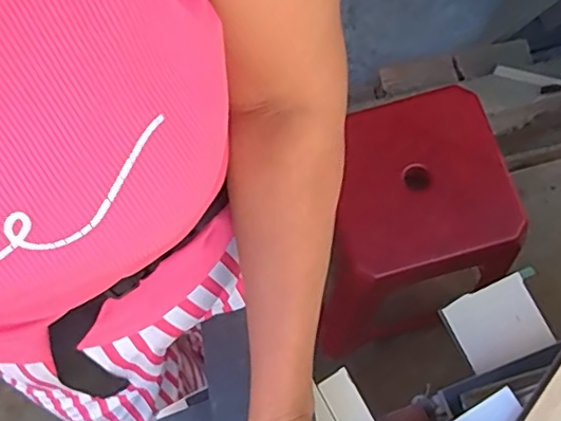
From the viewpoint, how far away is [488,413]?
551 mm

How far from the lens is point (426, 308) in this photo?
1.275m

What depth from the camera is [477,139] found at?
910mm

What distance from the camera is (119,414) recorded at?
63.3 centimetres

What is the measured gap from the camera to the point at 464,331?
666 mm

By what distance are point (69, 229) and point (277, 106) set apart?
0.158 meters

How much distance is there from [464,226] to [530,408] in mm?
340

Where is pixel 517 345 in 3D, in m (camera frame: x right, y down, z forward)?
(0.251, 0.146, 0.649)

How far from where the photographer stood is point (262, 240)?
14.67 inches

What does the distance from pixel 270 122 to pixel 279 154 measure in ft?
0.062

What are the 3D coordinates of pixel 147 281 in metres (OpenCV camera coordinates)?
(-0.082, 0.046, 0.378)

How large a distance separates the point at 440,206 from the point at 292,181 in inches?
21.69

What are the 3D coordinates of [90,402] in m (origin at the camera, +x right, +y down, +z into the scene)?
(-0.185, 0.188, 0.580)

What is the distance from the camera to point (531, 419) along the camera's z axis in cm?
53.8

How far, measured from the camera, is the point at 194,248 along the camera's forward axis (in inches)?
15.41

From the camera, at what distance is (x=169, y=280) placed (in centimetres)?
38.8
